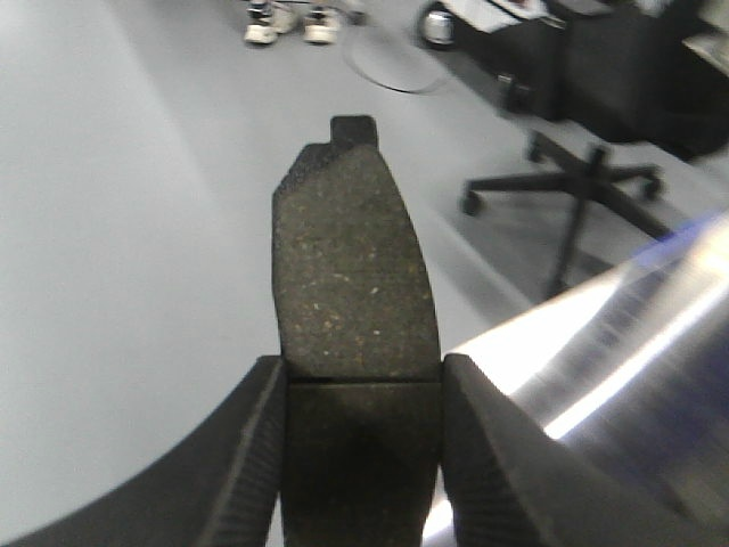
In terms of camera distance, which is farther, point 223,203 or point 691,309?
point 223,203

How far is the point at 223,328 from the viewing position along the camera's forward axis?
4.435 ft

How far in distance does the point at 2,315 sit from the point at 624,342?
1422mm

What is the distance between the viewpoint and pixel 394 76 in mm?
2236

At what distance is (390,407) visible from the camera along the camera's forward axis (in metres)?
0.12

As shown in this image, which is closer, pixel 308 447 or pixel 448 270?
pixel 308 447

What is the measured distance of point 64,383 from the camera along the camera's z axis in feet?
4.03

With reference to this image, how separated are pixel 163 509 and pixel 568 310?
0.34 m

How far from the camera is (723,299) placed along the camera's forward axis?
39.8 cm

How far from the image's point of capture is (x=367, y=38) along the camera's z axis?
243.8 cm

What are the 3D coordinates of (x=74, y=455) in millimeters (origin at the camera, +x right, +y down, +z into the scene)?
(-575, 398, 1125)

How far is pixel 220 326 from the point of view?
4.449ft

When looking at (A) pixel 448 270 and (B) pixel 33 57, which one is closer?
(A) pixel 448 270

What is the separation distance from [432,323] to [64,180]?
5.931ft

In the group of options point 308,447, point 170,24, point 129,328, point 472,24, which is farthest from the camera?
point 170,24

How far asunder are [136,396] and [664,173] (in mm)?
1612

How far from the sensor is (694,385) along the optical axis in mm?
347

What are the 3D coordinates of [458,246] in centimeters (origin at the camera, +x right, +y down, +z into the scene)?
(26.6, -2.3, 158.3)

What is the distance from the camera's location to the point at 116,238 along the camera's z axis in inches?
60.12

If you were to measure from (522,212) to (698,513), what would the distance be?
1.45m

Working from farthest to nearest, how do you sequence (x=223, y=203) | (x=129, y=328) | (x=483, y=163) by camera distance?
(x=483, y=163) → (x=223, y=203) → (x=129, y=328)

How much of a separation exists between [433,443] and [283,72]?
222.0 cm

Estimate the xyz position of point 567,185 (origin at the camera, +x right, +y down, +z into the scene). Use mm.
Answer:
(539, -185, 1496)
